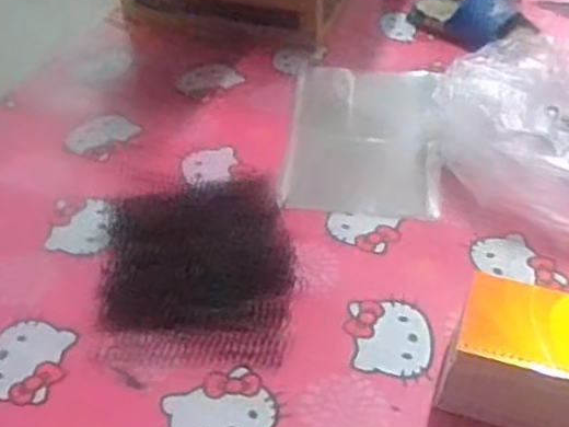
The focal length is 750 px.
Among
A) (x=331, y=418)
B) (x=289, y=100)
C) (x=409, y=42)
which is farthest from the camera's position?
(x=409, y=42)

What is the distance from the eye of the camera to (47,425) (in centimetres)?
58.3

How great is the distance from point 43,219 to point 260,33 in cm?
40.5

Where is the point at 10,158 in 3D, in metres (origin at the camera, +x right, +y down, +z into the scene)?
(-0.302, -0.061, 0.838)

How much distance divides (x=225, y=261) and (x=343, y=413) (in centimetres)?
18.8

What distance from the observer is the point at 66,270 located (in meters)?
0.702

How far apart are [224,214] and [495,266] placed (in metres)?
0.264

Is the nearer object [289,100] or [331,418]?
[331,418]

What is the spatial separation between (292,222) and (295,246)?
0.034 m

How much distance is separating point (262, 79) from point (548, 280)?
1.422ft

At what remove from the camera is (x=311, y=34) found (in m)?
0.959

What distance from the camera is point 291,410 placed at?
58.7 centimetres

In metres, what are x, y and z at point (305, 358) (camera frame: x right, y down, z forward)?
(0.018, 0.120, 0.622)

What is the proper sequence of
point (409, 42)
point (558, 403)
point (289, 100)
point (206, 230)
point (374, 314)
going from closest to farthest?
point (558, 403) < point (374, 314) < point (206, 230) < point (289, 100) < point (409, 42)

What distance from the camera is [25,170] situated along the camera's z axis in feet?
2.687

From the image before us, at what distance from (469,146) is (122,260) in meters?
0.348

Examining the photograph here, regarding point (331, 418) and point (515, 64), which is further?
point (515, 64)

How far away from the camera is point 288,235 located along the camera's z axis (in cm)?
72.1

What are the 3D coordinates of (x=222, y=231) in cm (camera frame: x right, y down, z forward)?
(-6.0, 1.7, 72.6)

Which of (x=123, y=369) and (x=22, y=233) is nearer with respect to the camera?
(x=123, y=369)

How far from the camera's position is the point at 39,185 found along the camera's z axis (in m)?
0.796

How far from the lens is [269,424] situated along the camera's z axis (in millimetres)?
581

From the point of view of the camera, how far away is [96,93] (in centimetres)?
89.4
